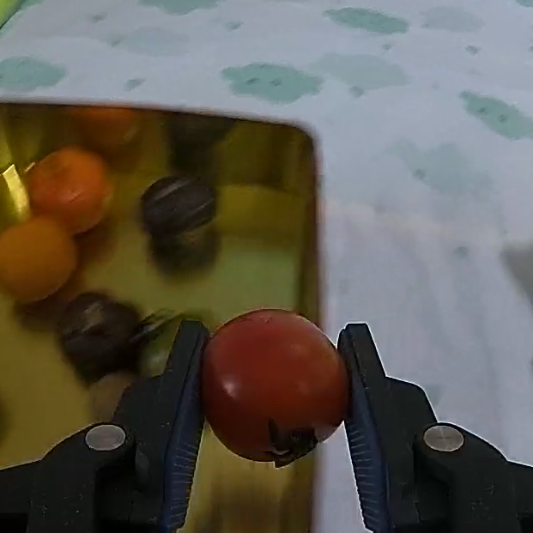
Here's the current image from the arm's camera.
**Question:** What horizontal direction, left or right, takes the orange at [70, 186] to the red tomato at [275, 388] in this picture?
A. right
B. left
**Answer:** A. right

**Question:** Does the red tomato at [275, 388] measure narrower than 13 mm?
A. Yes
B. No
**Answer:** B. No

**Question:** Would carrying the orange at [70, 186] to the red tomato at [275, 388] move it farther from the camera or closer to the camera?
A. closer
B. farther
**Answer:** A. closer

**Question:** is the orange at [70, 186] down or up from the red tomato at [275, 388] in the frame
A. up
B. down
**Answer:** A. up

